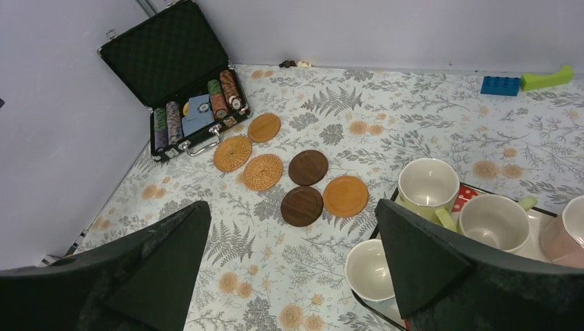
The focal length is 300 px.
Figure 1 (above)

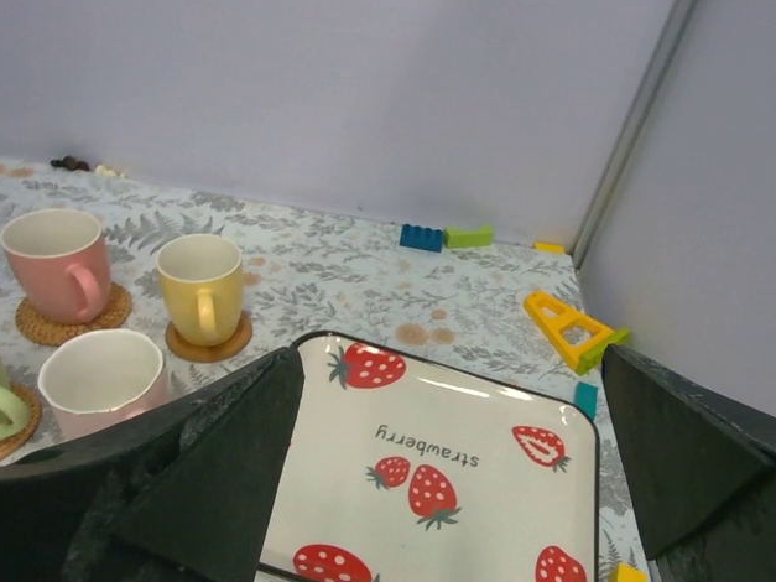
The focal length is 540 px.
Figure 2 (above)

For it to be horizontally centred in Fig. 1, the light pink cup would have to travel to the left.
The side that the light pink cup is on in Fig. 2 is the left.
